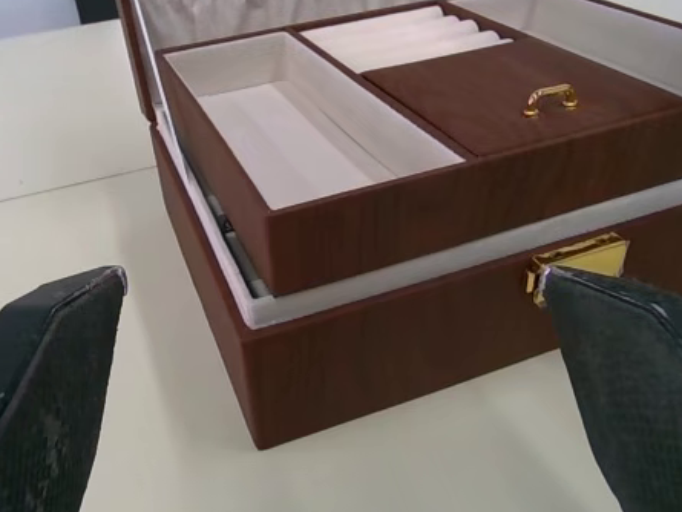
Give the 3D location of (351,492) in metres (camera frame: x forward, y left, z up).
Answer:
(0.183, -0.003, -0.070)

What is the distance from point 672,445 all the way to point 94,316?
0.073 metres

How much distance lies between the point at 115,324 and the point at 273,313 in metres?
0.079

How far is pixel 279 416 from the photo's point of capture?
0.189 metres

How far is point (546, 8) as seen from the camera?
1.085 ft

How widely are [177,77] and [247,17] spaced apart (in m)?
0.094

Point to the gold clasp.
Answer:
[578,262]

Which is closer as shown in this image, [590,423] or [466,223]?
[590,423]

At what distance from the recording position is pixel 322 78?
0.278m

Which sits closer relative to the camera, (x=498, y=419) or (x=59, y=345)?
(x=59, y=345)

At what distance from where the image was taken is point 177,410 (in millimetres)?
208

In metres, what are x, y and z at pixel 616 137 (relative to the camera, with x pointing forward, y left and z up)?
(0.188, -0.082, 0.036)

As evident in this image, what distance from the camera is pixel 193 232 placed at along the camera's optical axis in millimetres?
212

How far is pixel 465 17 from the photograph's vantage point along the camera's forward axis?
0.326 metres

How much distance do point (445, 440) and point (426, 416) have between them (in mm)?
11

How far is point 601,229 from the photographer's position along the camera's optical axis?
20.7 cm

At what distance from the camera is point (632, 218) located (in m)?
0.212
